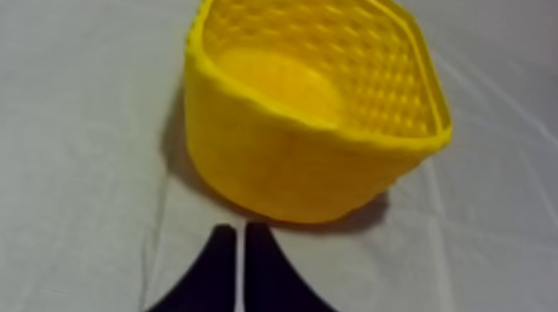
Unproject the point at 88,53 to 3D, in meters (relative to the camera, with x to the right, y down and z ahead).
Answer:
(-0.162, -0.087, 0.373)

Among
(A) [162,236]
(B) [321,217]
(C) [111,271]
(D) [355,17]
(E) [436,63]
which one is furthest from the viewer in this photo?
(E) [436,63]

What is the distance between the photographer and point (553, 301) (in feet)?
1.218

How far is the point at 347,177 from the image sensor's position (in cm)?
28.1

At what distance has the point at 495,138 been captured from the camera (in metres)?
0.509

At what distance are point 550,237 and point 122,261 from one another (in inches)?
16.15

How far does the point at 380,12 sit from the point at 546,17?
0.441m

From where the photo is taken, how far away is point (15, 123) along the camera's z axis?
0.300 m

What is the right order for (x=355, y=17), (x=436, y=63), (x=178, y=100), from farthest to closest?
(x=436, y=63) → (x=355, y=17) → (x=178, y=100)

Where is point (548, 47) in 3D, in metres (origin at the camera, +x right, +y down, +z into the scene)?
(0.468, -0.180, 0.699)

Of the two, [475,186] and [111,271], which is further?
[475,186]

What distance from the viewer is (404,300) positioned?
1.055 ft

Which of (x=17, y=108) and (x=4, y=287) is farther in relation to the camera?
(x=17, y=108)

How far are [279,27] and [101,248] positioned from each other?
10.51 inches

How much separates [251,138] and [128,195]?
0.099m

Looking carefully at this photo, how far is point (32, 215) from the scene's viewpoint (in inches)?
10.38

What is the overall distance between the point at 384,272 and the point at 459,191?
14.0 cm

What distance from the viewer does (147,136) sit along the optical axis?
0.339 metres

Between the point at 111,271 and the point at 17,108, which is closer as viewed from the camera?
the point at 111,271

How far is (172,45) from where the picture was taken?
41.8 centimetres

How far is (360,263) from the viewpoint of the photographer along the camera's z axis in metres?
0.332

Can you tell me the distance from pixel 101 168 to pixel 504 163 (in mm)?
412

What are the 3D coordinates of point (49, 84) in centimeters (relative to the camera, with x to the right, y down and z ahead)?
(-18.1, -5.6, 33.6)
